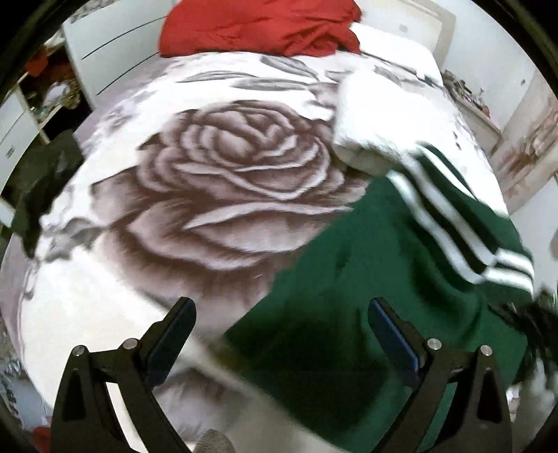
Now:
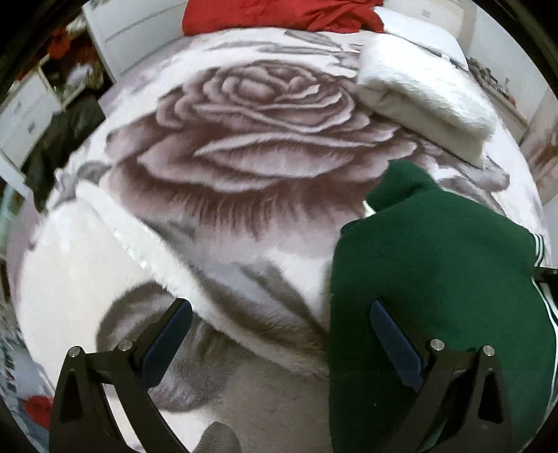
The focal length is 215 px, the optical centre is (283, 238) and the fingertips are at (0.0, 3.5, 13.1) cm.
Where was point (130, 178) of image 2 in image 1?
[126, 250]
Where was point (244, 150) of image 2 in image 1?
[231, 224]
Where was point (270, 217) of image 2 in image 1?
[259, 293]
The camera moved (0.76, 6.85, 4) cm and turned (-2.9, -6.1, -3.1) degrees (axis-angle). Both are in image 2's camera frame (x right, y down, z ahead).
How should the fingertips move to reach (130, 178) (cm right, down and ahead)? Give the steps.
Match in image 1: (126, 250)
Lens distortion: too large to triangulate
Depth ≈ 21.8 cm
Right of the camera ≈ -20.0 cm
Down from the camera ≈ -7.7 cm
Offset = (right, down, depth) - fingertips = (-20.0, -7.7, 21.8) - (0.0, 3.5, 13.1) = (-20.0, -11.2, 8.7) cm
Would closing now pinch that exact spot? no
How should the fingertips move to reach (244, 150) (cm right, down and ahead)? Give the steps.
Match in image 1: (231, 224)
Lens distortion: too large to triangulate
Depth ≈ 23.2 cm
Right of the camera ≈ -4.5 cm
Down from the camera ≈ -10.2 cm
Offset = (right, down, depth) - fingertips = (-4.5, -10.2, 23.2) - (0.0, 3.5, 13.1) = (-4.5, -13.7, 10.1) cm
Would closing now pinch that exact spot? no
